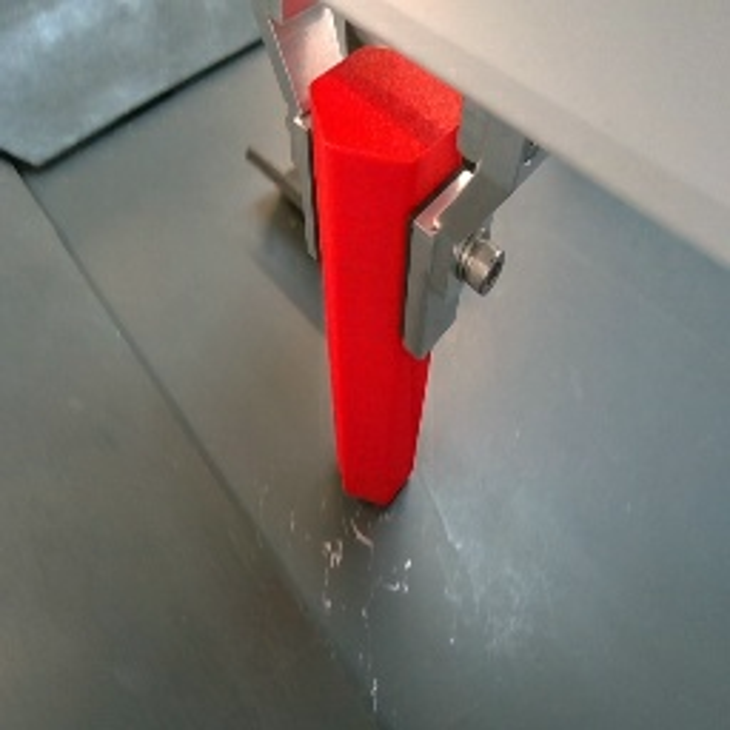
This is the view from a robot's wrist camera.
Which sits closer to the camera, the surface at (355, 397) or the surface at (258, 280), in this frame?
The surface at (355, 397)
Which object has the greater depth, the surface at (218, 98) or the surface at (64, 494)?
The surface at (218, 98)
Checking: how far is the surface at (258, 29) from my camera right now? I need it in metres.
0.443 metres
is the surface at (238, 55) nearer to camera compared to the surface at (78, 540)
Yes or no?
No
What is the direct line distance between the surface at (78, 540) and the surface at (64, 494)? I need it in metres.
0.019 metres
